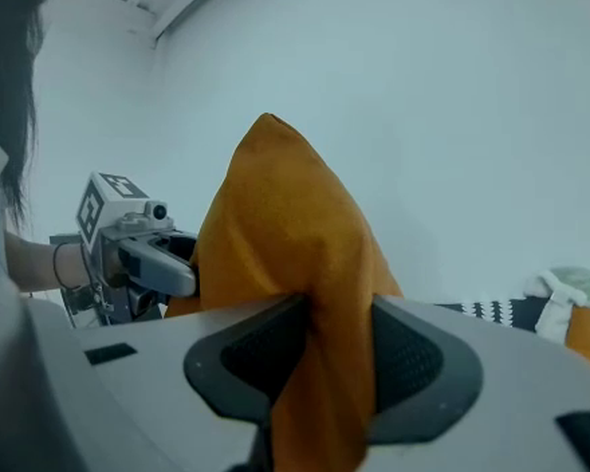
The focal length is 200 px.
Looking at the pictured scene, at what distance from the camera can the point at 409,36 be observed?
0.43 m

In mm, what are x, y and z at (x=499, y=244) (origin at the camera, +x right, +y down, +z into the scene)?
(670, 65, 475)

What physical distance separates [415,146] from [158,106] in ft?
5.90

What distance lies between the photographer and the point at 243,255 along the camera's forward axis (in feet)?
0.42

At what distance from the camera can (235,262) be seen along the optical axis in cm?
12.9

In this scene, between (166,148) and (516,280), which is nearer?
(516,280)

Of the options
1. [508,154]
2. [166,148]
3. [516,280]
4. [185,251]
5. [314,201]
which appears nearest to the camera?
[314,201]

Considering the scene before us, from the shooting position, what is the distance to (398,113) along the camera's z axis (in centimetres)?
53.9

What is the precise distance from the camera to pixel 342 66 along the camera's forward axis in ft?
1.92

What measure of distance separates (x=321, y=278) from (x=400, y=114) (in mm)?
691

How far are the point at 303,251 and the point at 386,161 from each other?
638mm

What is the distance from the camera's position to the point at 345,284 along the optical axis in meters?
0.10

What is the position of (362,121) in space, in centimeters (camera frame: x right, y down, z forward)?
(23.0, -40.3, 61.1)

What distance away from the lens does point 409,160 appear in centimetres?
56.8

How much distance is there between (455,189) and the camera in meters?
0.52

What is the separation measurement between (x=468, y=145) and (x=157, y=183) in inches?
74.48

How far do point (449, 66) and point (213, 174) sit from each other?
3.804 feet

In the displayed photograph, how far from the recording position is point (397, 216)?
0.64 metres

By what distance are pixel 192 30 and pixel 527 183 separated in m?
2.09

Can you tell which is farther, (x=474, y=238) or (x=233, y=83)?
(x=233, y=83)

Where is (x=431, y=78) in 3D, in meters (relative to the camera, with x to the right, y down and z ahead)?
(0.440, -0.520, 0.445)

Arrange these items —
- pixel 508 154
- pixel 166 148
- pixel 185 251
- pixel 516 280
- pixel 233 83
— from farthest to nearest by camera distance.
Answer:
pixel 166 148
pixel 233 83
pixel 516 280
pixel 508 154
pixel 185 251

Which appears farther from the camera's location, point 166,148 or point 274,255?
point 166,148
